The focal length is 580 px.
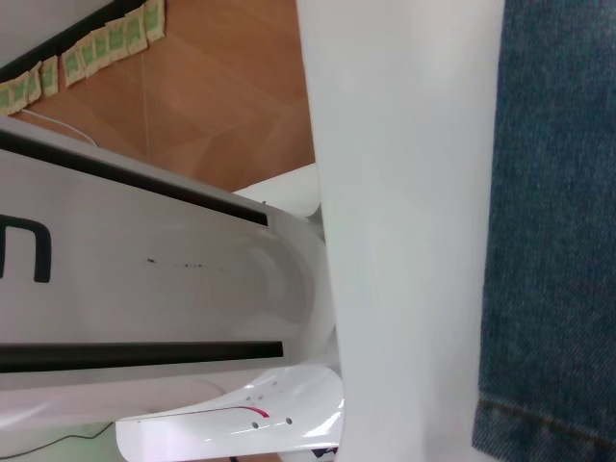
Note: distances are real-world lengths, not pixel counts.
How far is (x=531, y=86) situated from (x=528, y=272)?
72 mm

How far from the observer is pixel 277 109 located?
1.158 metres

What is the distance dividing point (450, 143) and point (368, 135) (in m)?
0.034

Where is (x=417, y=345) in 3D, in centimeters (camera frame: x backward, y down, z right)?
(-22.3, 4.3, 4.0)

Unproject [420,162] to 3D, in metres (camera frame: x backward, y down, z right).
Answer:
(-0.229, -0.028, 0.042)

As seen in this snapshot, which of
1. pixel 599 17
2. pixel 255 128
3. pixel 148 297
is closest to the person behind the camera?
pixel 599 17

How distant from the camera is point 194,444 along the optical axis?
2.886 ft

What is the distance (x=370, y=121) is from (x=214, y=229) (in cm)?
34.1

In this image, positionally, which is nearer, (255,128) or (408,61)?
(408,61)

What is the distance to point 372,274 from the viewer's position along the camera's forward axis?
231 millimetres

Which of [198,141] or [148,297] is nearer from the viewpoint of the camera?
[148,297]

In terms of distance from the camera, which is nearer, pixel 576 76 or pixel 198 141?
pixel 576 76

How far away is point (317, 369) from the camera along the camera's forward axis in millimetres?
719

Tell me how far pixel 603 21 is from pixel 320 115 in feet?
0.374

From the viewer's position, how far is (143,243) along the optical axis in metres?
0.467

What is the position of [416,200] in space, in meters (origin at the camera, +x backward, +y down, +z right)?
(-0.229, -0.013, 0.040)

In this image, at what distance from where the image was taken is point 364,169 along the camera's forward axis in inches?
9.34

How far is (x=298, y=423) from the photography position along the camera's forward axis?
774mm

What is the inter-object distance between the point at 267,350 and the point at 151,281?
174 millimetres

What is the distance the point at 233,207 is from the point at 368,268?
38.3 cm

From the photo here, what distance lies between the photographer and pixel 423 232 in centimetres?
22.7

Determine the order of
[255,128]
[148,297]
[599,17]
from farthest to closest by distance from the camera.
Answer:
[255,128] → [148,297] → [599,17]

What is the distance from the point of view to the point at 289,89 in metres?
1.150
